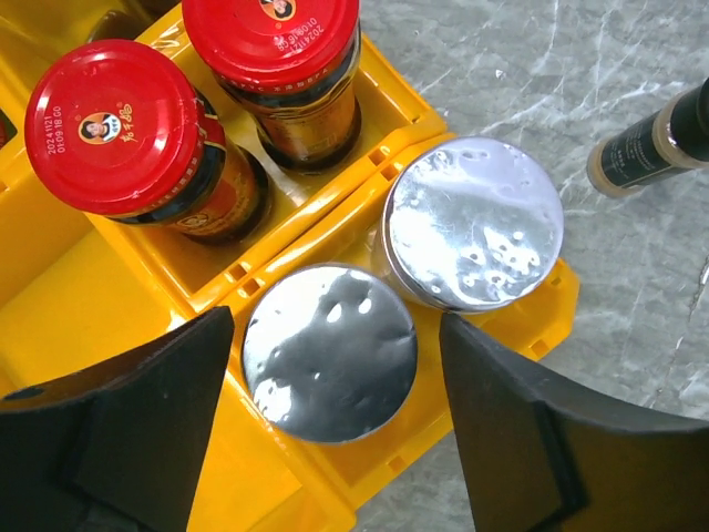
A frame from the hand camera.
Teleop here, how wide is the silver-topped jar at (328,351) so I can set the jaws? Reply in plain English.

About 5.4 cm across.

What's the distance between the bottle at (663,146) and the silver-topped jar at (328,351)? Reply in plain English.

I get 20.7 cm.

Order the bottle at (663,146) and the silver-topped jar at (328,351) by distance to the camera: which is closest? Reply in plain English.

Pretty sure it's the silver-topped jar.

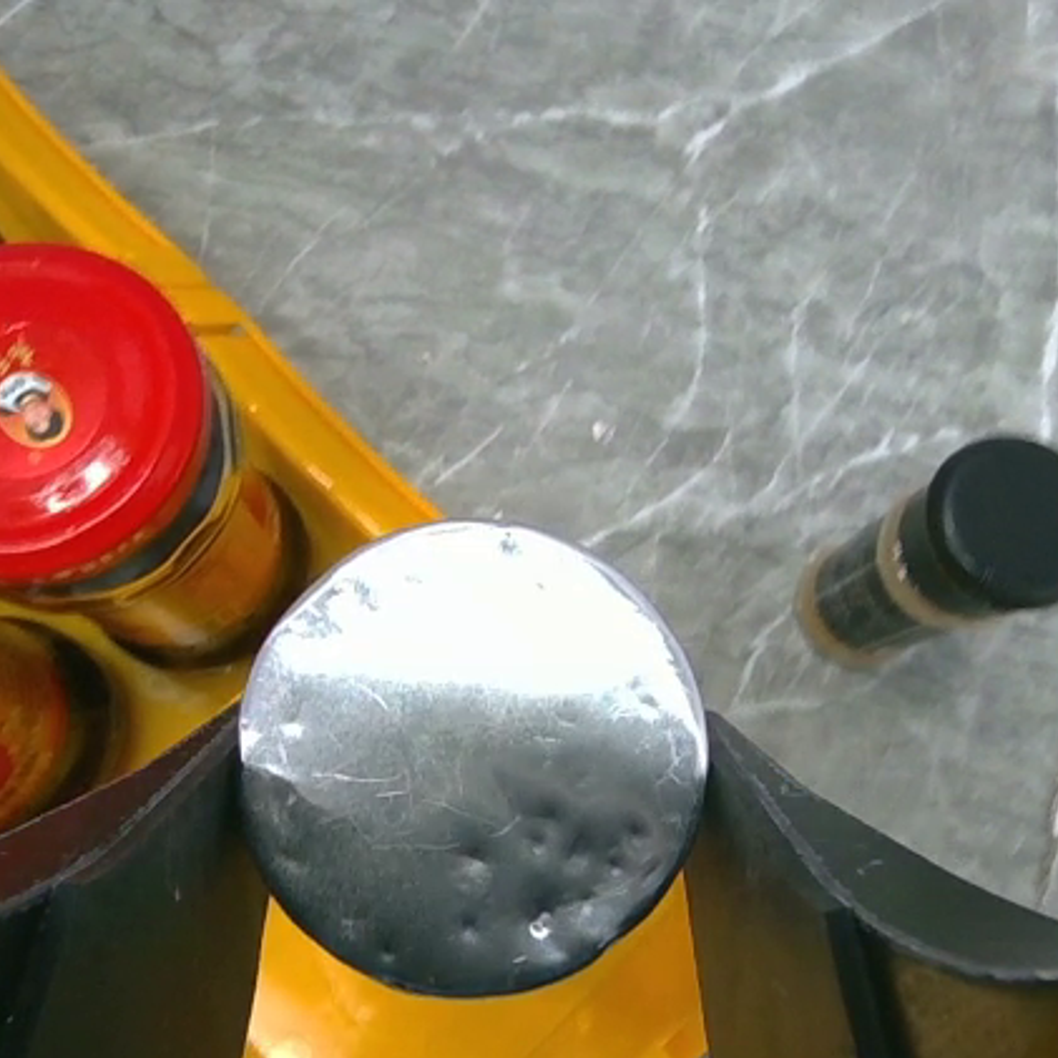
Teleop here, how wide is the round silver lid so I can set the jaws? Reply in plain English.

About 5.7 cm across.

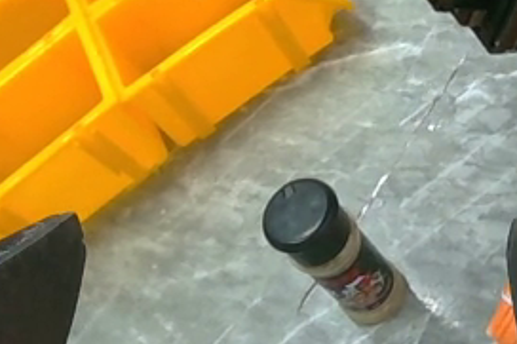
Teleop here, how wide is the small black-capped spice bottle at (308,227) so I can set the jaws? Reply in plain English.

About 3.3 cm across.

